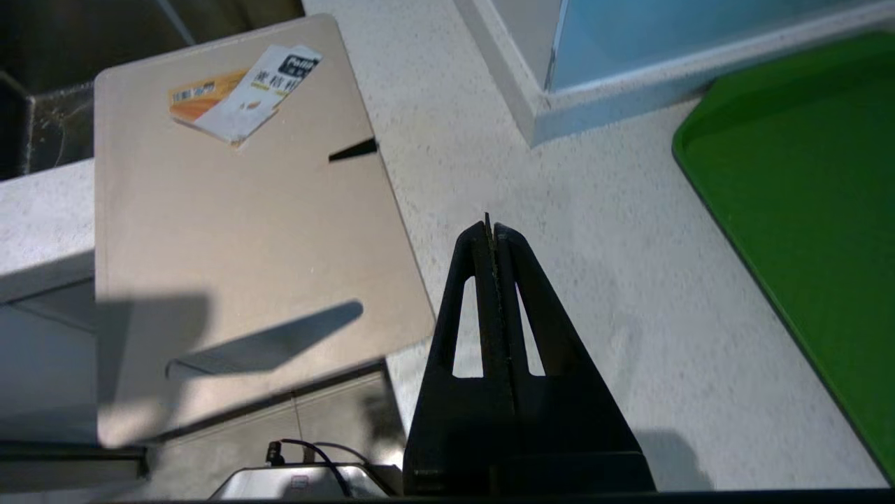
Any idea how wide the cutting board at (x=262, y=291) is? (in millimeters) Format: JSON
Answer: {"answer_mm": 259}
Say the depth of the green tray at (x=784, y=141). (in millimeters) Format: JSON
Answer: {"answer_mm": 402}
